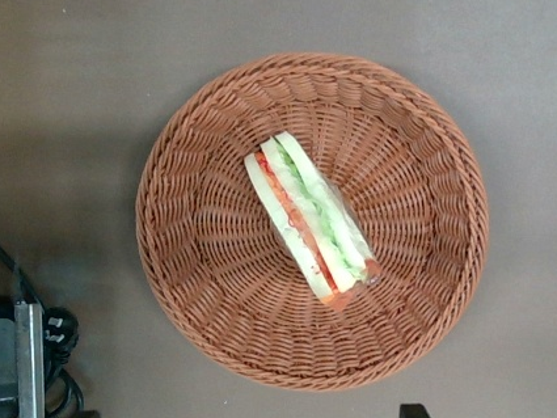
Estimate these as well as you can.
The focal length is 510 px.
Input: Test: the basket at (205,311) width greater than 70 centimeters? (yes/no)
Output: No.
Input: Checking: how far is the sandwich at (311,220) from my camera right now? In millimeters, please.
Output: 374 millimeters.
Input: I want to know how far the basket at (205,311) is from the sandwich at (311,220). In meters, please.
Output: 0.159 meters.
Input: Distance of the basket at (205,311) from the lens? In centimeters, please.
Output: 46.8 centimeters.
